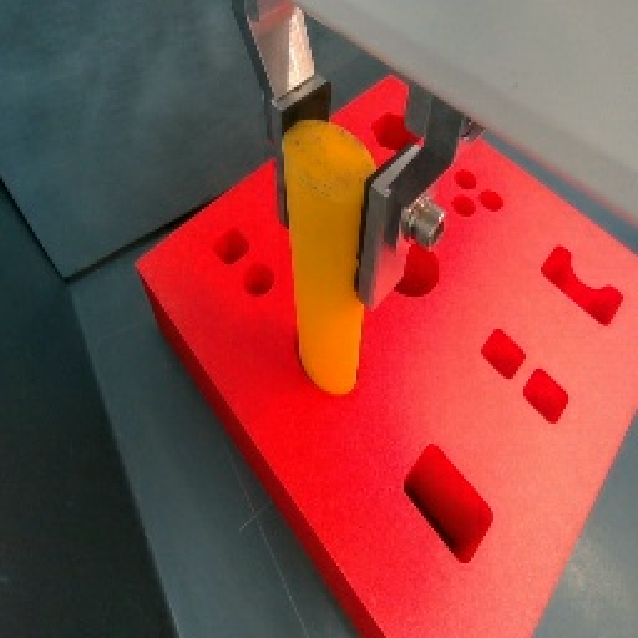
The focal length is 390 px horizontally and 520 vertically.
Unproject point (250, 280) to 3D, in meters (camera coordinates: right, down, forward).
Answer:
(-0.036, -0.018, 0.230)

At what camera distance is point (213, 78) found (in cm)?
29.3

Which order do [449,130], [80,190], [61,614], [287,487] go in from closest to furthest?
[449,130], [61,614], [287,487], [80,190]

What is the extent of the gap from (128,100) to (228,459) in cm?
19.8

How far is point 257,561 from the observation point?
0.20m

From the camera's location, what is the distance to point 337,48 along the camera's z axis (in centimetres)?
33.5

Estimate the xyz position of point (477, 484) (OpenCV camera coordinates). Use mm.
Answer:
(74, 55, 173)

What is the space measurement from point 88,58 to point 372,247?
245 mm

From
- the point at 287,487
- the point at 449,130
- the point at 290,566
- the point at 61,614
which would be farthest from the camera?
the point at 290,566

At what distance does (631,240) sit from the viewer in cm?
31.5

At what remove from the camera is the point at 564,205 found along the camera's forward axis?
25.5 cm

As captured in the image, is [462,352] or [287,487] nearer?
[287,487]

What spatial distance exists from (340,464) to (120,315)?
0.17 metres

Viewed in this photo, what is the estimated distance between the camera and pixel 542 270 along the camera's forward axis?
0.24 metres

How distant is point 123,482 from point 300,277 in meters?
0.14

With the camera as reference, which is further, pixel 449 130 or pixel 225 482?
pixel 225 482

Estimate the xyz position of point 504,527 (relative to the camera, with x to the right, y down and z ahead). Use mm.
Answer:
(83, 66, 166)

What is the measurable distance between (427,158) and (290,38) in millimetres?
54

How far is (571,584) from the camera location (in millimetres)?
203

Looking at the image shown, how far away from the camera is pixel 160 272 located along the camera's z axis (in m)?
0.22

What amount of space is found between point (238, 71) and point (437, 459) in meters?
0.26

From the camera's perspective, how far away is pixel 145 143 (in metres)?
0.28

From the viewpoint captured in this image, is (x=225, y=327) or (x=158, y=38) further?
(x=158, y=38)
